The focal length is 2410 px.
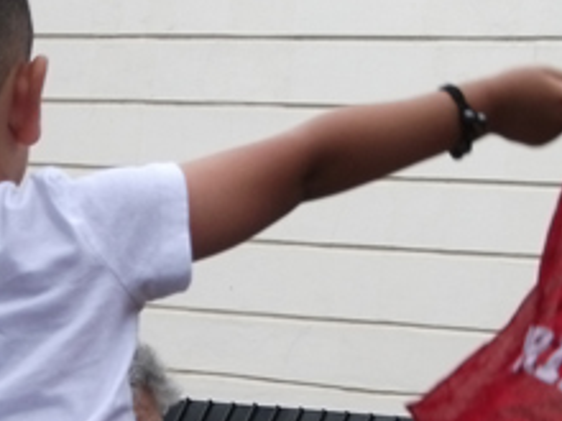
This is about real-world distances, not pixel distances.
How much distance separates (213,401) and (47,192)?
11884 millimetres

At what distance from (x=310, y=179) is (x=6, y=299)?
34cm

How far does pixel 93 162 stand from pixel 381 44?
6.67 feet

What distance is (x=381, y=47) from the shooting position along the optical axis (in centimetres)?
1413

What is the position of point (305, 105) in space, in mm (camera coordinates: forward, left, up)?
(14307, -143, 621)

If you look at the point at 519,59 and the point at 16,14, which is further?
the point at 519,59

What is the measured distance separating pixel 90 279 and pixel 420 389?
1171 cm

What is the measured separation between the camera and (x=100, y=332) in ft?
7.80

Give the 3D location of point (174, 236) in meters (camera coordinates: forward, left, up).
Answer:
(2.38, 0.11, -0.03)

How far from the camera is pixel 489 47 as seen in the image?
13.9 meters

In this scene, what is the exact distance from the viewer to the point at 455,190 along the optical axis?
45.4 ft

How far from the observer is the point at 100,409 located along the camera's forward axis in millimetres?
2352

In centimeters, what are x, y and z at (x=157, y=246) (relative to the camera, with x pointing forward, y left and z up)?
(239, 12, -4)

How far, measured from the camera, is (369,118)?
2460 millimetres

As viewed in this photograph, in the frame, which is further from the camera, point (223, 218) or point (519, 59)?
point (519, 59)

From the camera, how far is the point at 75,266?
2365 mm

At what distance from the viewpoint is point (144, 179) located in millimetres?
2396

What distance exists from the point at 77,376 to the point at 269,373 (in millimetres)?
11903

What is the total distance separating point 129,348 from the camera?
2414mm

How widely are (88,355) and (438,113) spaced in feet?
1.46
